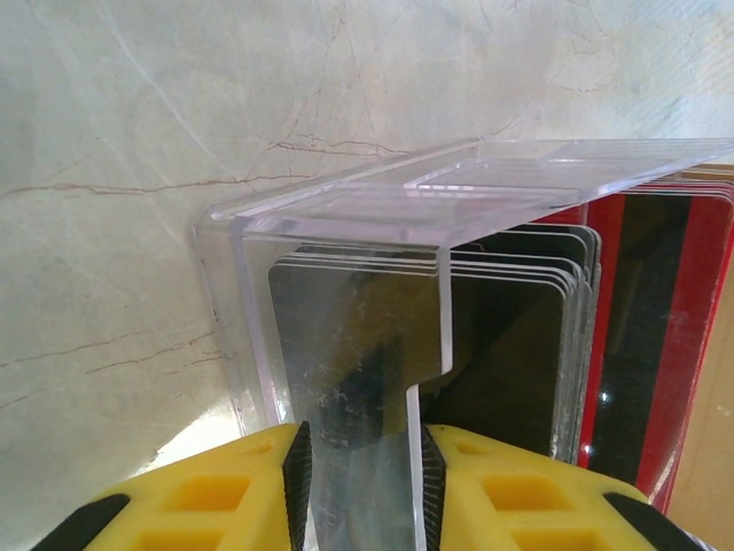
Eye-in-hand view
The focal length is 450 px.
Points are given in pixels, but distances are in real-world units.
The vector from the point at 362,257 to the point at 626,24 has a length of 0.197 m.
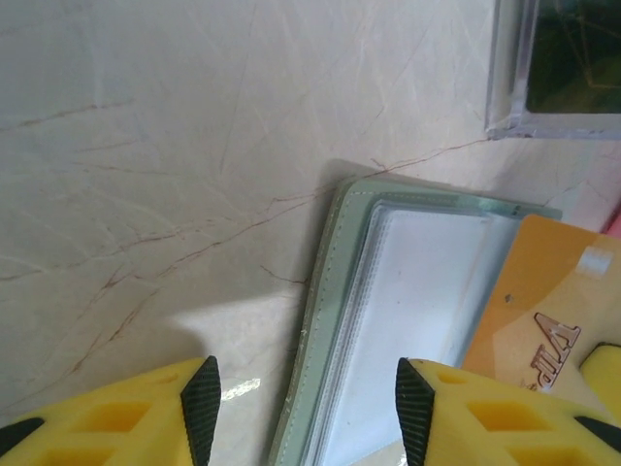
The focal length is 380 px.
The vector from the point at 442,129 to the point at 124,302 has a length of 0.102 m.
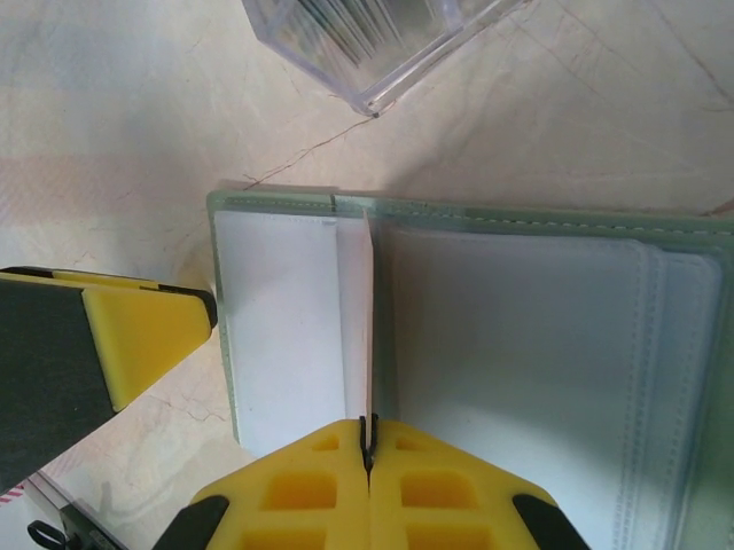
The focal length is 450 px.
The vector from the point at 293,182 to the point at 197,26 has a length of 0.067 m.
